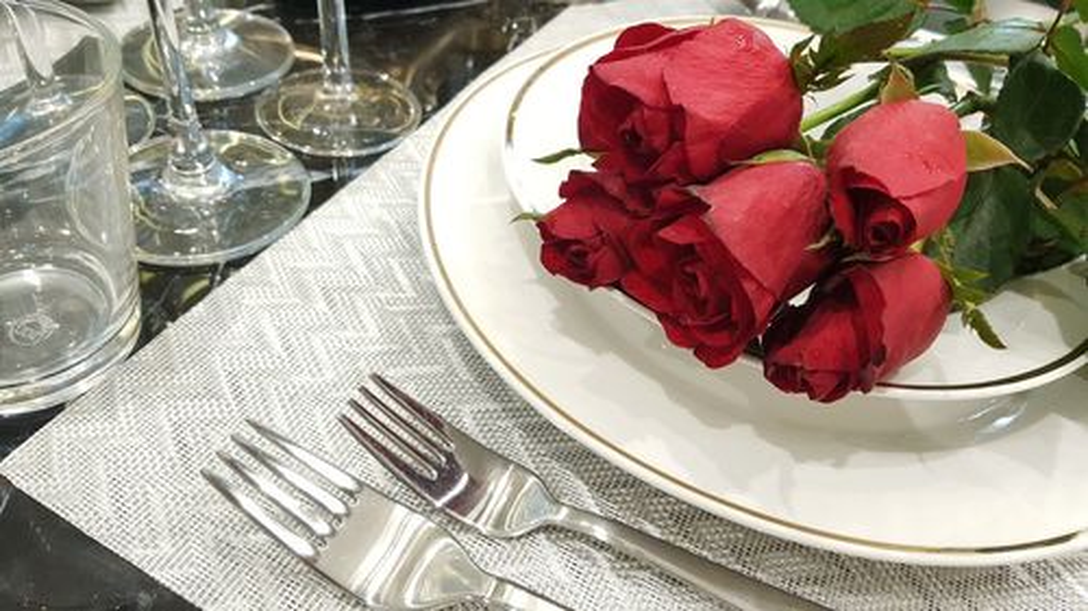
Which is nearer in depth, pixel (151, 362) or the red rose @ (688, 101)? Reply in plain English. The red rose @ (688, 101) is closest.
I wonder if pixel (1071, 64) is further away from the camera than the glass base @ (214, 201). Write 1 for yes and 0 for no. 0
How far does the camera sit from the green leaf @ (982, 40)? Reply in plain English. I'd say 51.5 cm.
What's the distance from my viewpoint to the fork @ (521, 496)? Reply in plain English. I'd estimate 51.3 cm.
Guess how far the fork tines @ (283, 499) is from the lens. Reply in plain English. 49.5 cm, roughly.
